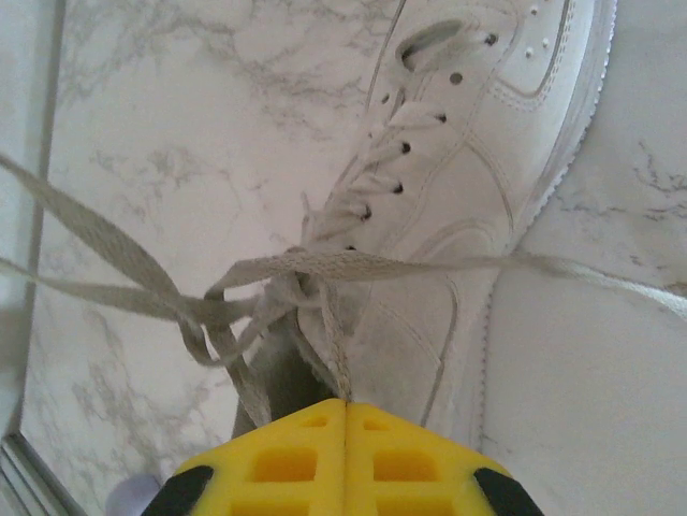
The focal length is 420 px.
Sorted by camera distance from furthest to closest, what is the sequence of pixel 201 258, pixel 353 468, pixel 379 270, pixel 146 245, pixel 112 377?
pixel 112 377 → pixel 146 245 → pixel 201 258 → pixel 379 270 → pixel 353 468

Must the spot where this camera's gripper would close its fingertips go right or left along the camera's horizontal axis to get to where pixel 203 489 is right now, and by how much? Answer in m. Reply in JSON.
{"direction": "left", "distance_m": 0.020}

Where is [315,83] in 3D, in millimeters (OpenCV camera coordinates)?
(-18, -112, 265)

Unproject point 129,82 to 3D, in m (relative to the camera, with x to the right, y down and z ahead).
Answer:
(-0.221, -0.185, 0.432)

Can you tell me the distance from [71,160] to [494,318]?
21.51 inches

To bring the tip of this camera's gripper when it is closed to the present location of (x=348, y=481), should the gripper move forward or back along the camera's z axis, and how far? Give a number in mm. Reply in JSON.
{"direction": "back", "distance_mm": 32}

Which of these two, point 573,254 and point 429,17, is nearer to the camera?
point 429,17

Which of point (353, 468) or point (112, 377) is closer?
point (353, 468)

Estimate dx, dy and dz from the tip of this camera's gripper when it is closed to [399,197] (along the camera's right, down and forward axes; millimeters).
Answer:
(16, -55, 33)

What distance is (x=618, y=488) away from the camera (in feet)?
0.511

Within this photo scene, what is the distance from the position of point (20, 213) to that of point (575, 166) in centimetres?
72.3

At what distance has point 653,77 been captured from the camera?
0.156 metres

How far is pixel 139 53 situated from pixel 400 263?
0.432 meters

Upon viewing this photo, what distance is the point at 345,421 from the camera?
8.0 cm

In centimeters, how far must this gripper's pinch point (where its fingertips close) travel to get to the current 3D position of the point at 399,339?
3.6

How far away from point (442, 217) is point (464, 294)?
0.083ft

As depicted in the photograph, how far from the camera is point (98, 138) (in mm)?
473

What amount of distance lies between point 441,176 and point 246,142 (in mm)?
212

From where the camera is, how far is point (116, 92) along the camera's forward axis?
45.0 centimetres

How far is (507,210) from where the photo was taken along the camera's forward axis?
0.138 m

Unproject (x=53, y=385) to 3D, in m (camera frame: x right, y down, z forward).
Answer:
(-0.358, 0.153, 0.517)

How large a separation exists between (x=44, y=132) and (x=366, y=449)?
75.3cm

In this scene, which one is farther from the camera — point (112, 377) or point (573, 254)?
point (112, 377)

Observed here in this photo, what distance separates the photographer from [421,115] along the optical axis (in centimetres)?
12.8

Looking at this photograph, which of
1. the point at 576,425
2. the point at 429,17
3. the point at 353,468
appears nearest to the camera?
the point at 353,468

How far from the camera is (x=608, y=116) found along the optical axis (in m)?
0.164

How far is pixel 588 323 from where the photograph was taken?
0.541ft
